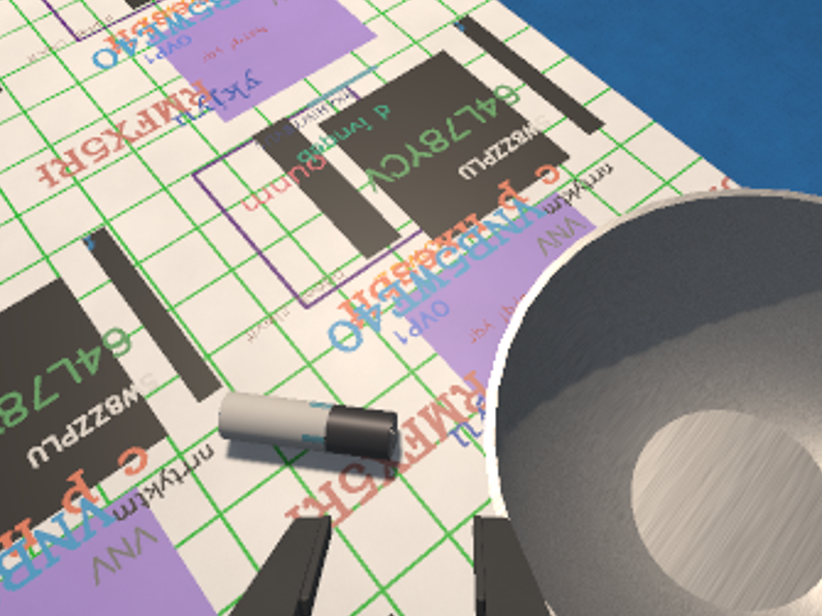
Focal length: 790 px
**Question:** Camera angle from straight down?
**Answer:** 31 degrees

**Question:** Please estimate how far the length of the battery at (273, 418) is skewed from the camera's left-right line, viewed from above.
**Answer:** 10 degrees

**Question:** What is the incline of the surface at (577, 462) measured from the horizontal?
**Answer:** 40 degrees

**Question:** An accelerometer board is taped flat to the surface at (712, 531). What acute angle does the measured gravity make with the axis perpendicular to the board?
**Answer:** 0 degrees

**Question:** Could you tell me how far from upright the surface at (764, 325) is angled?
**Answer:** 41 degrees

